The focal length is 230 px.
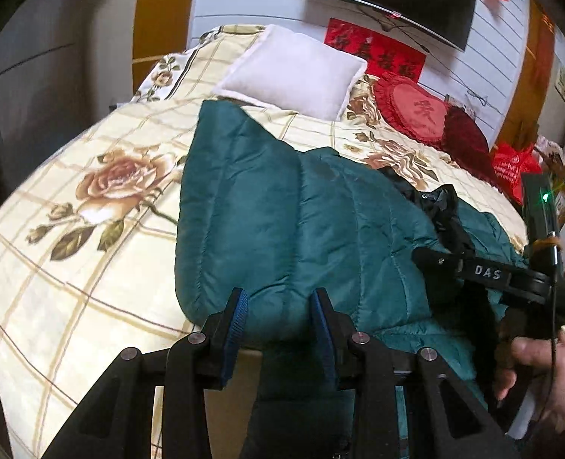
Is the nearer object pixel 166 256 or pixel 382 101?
pixel 166 256

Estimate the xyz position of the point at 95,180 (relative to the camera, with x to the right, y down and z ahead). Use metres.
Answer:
(-0.284, -0.077, 0.261)

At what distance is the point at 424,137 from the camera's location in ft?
2.687

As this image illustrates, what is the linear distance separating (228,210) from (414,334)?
16.8cm

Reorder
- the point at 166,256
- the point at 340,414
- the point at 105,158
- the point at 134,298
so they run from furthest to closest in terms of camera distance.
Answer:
the point at 105,158, the point at 166,256, the point at 134,298, the point at 340,414

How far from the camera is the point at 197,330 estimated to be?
0.159 meters

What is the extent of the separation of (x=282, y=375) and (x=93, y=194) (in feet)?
1.055

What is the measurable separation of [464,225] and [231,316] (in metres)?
0.386

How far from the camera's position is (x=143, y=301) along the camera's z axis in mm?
162

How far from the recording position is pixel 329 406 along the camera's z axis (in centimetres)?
10.9

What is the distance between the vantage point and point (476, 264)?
11.5 cm

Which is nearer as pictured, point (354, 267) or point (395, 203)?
point (354, 267)

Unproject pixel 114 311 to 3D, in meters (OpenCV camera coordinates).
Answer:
(-0.141, 0.068, 0.148)

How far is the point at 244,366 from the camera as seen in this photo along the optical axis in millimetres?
144

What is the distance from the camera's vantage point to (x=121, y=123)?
370mm

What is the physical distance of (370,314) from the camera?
0.139m

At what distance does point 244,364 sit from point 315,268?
0.089 meters

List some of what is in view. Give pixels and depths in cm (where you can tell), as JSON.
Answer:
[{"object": "bed", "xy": [73, 246]}, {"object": "teal quilted jacket", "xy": [280, 216], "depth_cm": 14.2}]
